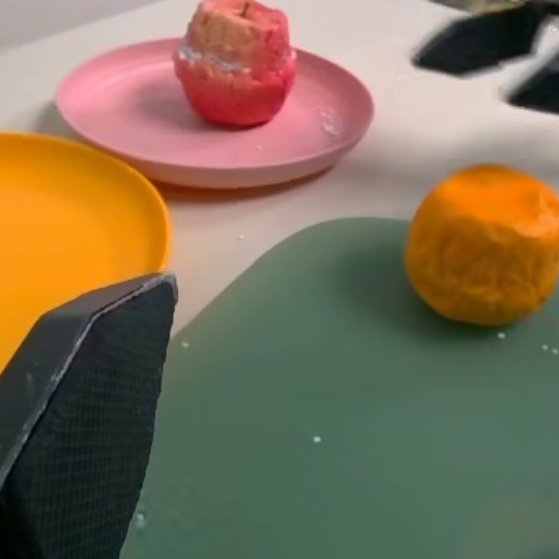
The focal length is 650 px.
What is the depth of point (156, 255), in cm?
27.6
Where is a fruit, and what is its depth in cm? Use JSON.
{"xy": [489, 229], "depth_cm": 24.4}
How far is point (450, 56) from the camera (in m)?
0.303
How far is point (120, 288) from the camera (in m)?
0.087
